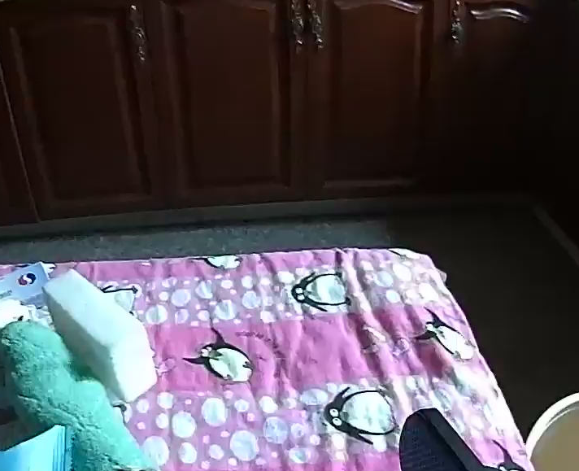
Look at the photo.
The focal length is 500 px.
Question: is the spot at pixel (233, 215) closer than 75 centimetres to the camera
Answer: nope

Question: Determine the distance from the spot at pixel (256, 413) to the spot at pixel (233, 215). (Unit: cm) Digits only.
Answer: 116.5

Question: how far is the spot at pixel (141, 53) from the spot at pixel (573, 102) in real life
(Unit: cm) Digits only.
Answer: 122.9

Question: Find the distance between the spot at pixel (472, 433) and the camera. (Unit: cm) Digits only.
Answer: 32.2

Question: Where along the depth axis is the spot at pixel (256, 413), counting from the camera, in cm? Digits only.
Answer: 34.0

Question: Measured from the camera, is the spot at pixel (119, 216) farther than the spot at pixel (141, 53)?
Answer: yep

Question: Q: distance between the spot at pixel (119, 216) and the spot at pixel (472, 433), in cm? Digits only.
Answer: 127.6

Question: How much distance separates the camera from the spot at pixel (573, 102), in cm? Digits only.
Answer: 129.2

